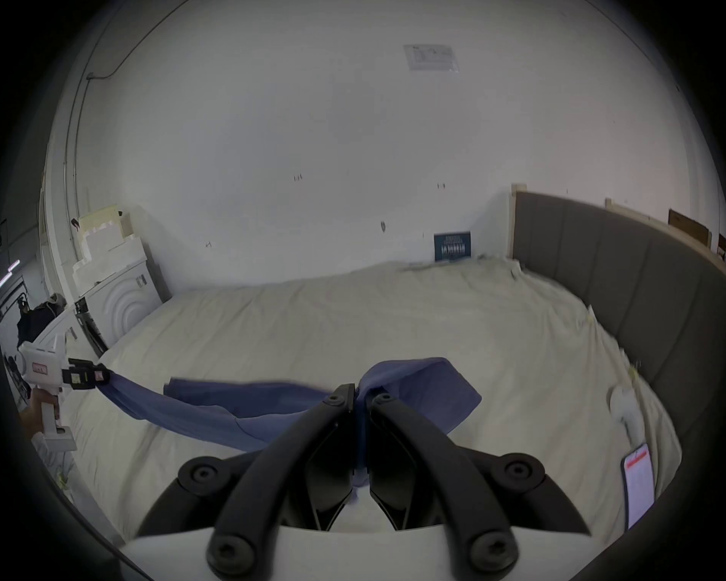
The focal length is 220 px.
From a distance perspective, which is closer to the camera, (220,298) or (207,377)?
(207,377)

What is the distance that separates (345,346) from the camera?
1.644ft

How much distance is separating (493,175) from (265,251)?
1.146 metres

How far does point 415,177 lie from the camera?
32.04 inches

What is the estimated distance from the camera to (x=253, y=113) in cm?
70.2

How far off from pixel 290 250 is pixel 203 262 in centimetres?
61.7

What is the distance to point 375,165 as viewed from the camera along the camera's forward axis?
806 millimetres

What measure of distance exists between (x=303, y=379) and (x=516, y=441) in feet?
1.359

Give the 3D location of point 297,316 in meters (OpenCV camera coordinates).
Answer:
(-0.210, 0.084, 0.667)

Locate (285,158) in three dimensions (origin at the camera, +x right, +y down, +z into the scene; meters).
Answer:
(-0.345, -0.588, 0.809)

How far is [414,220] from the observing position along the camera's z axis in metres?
0.898

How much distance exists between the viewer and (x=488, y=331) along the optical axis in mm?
442

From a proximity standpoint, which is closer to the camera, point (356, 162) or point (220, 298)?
point (356, 162)

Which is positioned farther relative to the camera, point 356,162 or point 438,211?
point 438,211

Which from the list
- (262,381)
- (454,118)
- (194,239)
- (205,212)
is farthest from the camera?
(194,239)

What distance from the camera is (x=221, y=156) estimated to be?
2.628ft

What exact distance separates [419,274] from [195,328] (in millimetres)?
916

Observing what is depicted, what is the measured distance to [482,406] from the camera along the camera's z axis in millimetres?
289

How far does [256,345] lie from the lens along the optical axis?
55.3 cm

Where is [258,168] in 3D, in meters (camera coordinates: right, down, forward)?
(-0.487, -0.568, 0.833)

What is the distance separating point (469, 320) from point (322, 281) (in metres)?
0.620

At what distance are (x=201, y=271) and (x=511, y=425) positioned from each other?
155.5 centimetres

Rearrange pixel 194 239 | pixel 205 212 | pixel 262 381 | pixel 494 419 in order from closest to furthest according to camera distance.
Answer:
1. pixel 494 419
2. pixel 262 381
3. pixel 205 212
4. pixel 194 239
